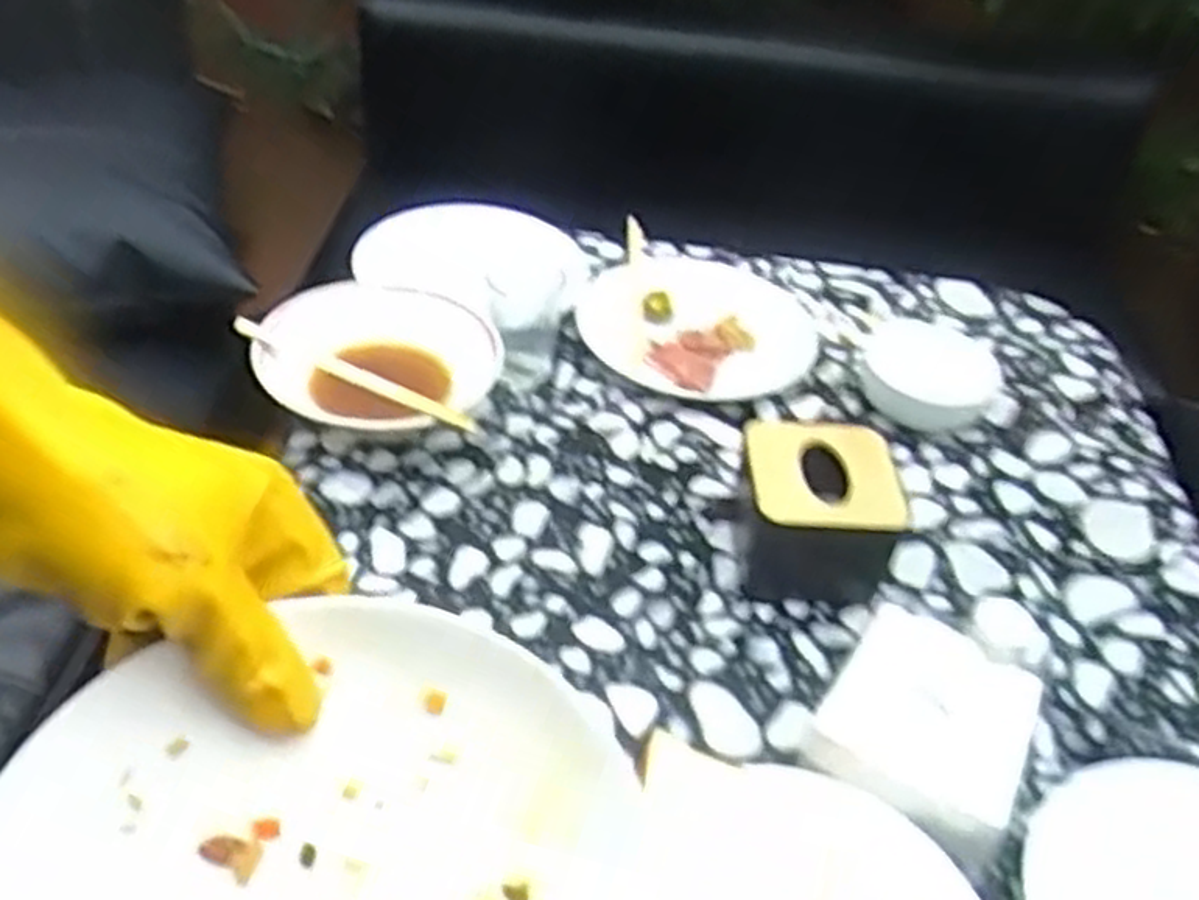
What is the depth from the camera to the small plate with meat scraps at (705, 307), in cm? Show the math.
Edges: (574, 310), (818, 354)
Real size across the view ≈ 23.6 cm
Size in the image = √((818 - 574)² + (354 - 310)²) = 248 px
Focal length ≈ 1110 px
Distance = focal length × real size / size in the image = 1110 × 23.6 / 248 = 105.6 cm
